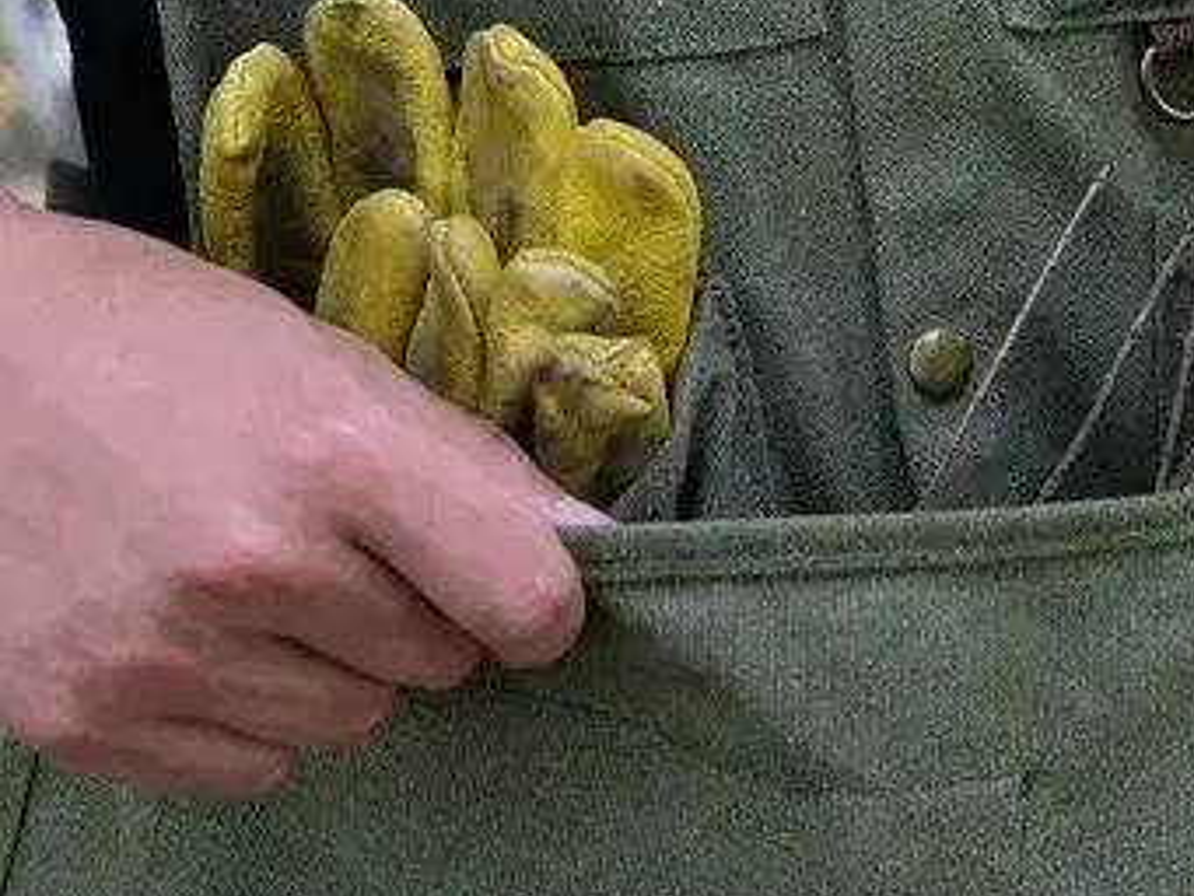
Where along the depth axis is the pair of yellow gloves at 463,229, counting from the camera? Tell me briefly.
The pair of yellow gloves at 463,229 sits 1.032 meters from the camera.
